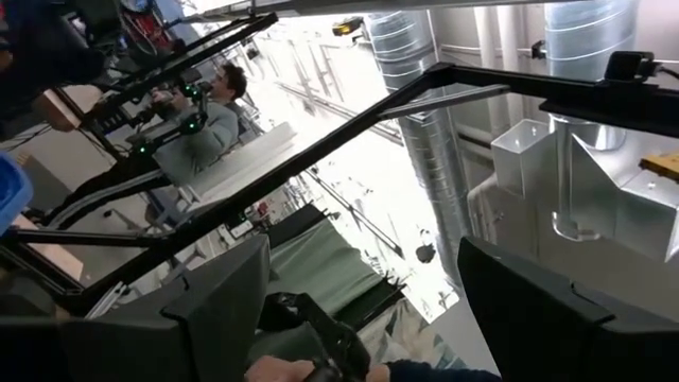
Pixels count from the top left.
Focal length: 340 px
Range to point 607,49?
1345 mm.
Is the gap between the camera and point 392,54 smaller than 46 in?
No.
